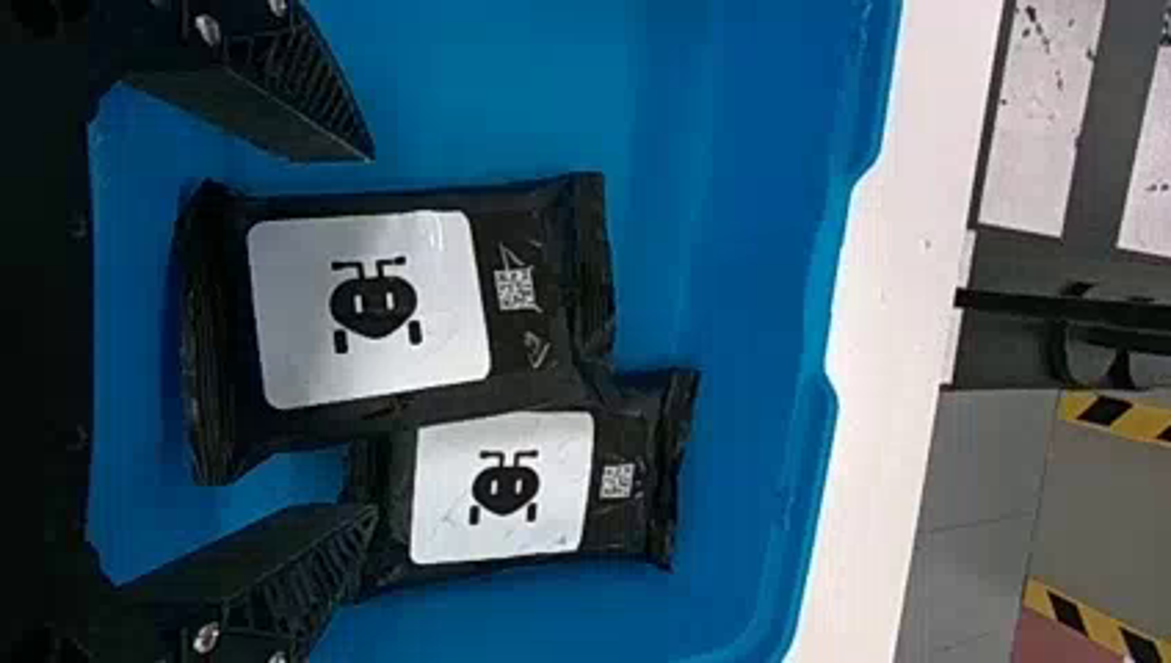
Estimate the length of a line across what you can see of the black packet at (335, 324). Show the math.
True size ≈ 13.9 cm
Opposite edges: (182, 336), (612, 305)
Size in the image = √((612 - 182)² + (336 - 305)²) = 431 px
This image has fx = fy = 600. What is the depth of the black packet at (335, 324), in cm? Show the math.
Distance from the camera = focal length × true size / size in the image = 600 × 13.9 / 431 = 19.4 cm
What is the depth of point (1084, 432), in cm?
178.7
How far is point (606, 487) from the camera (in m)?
0.243
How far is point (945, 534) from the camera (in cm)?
167.9
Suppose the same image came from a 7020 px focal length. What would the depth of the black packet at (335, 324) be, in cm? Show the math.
Distance from the camera = focal length × true size / size in the image = 7020 × 13.9 / 431 = 226.4 cm
